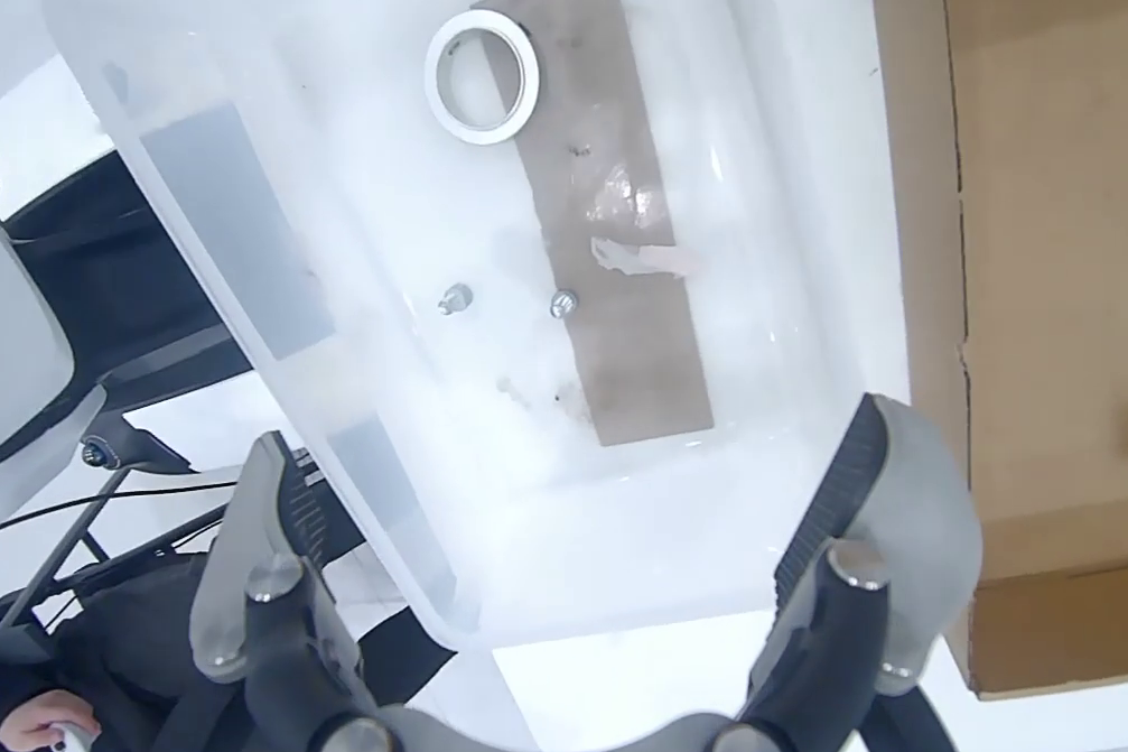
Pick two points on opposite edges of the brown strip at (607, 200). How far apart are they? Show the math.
Physical size ≈ 5.7 cm
Endpoints: (536, 216), (662, 188)
Size in pixels = √((662 − 536)² + (216 − 188)²) = 129 px
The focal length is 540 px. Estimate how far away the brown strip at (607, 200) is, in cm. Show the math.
Depth = focal length × physical size / size in pixels = 540 × 5.7 / 129 = 23.9 cm
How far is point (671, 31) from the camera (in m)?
0.213
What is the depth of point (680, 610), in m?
0.214
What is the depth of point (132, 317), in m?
0.641
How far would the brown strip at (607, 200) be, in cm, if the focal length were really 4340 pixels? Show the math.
Depth = focal length × physical size / size in pixels = 4340 × 5.7 / 129 = 191.8 cm
